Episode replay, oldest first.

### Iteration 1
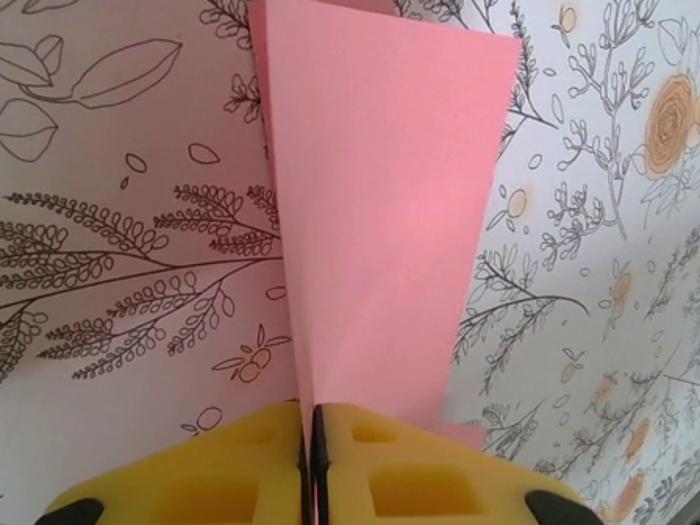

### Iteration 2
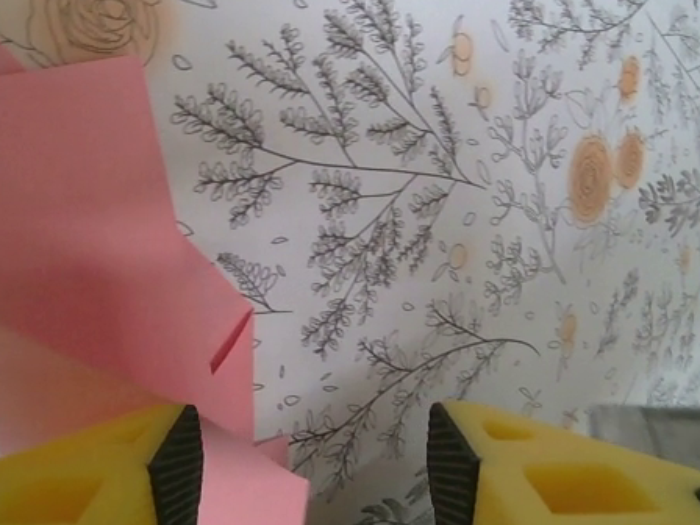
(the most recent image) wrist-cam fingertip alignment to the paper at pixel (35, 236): 5.4 cm left and 1.6 cm up
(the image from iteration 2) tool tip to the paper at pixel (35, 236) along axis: 3.3 cm
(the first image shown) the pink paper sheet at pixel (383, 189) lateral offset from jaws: 1.6 cm right
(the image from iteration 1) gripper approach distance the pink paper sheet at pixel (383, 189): 5.3 cm
